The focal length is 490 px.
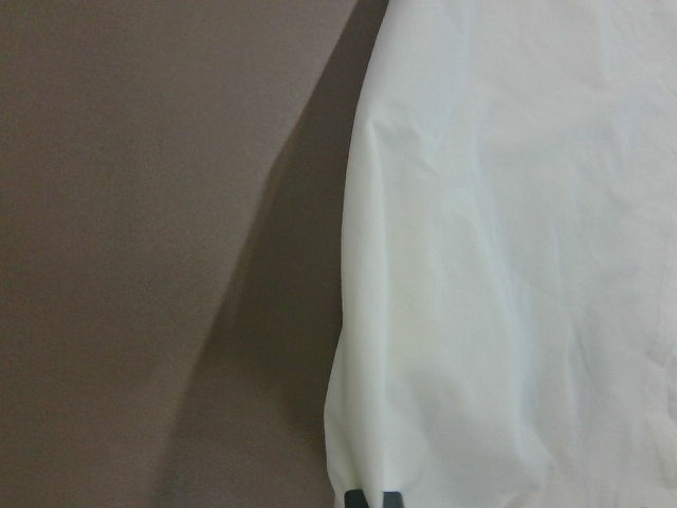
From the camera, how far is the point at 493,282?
0.252 meters

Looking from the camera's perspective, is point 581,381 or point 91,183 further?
point 581,381

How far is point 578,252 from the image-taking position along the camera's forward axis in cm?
30.3

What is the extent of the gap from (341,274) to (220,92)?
8.8 cm

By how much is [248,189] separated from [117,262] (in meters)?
0.055

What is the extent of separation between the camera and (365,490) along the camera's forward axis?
15.4 centimetres

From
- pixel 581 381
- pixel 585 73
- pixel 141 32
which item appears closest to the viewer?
pixel 141 32

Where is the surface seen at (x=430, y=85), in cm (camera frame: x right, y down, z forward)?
(4.4, -8.4, 24.0)

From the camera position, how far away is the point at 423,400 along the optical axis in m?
0.214

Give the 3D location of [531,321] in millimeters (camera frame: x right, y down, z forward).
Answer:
(106, 35, 271)

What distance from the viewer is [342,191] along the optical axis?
0.712ft

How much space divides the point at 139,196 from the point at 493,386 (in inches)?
7.14

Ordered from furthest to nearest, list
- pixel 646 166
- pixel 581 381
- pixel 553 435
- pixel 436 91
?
pixel 646 166 → pixel 581 381 → pixel 553 435 → pixel 436 91

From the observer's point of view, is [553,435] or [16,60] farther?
[553,435]

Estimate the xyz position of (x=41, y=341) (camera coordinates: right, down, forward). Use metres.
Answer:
(-0.093, 0.026, 0.153)

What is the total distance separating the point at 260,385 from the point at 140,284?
0.059 m

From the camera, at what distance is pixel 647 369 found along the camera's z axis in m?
0.332

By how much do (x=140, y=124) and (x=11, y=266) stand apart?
6.3 centimetres

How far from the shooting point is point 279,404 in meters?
0.194

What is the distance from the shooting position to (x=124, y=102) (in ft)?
0.564

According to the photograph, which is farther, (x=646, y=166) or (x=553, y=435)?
(x=646, y=166)

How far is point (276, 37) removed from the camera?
206 millimetres

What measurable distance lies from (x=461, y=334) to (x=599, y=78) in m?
0.223
